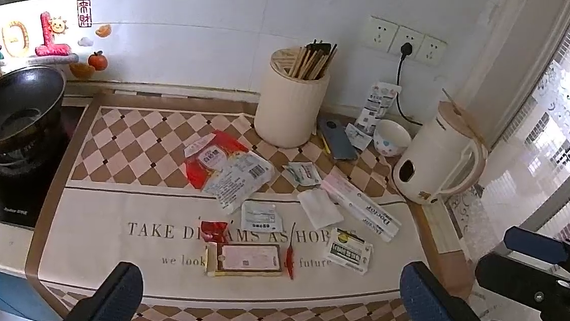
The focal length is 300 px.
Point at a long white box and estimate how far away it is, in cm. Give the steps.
Pixel: (362, 204)
Edges: (325, 176), (395, 235)
Span in the image = √((395 − 325)² + (235 − 176)²) = 92 px
Actual span ≈ 20.9 cm
Depth = focal length × actual span ÷ span in the image = 300 × 20.9 ÷ 92 = 68.2 cm
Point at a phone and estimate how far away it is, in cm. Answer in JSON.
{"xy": [337, 138], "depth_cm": 81.7}
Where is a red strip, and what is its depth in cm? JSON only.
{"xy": [290, 252], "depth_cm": 57.3}
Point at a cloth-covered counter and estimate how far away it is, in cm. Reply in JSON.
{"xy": [117, 244], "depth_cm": 50.7}
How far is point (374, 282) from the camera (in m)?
0.556
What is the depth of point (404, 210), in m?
0.701
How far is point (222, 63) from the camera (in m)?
0.756
